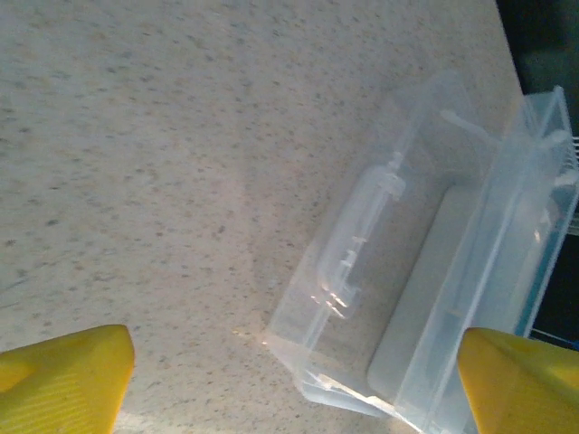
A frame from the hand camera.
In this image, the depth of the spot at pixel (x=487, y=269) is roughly 20 centimetres.
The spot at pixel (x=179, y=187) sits 21 centimetres from the camera.
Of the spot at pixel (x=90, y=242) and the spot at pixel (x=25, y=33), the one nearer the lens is the spot at pixel (x=25, y=33).
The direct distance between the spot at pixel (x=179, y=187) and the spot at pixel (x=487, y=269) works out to 18 centimetres.
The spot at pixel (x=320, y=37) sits 26 centimetres from the camera.
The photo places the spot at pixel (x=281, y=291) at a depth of 28 centimetres.
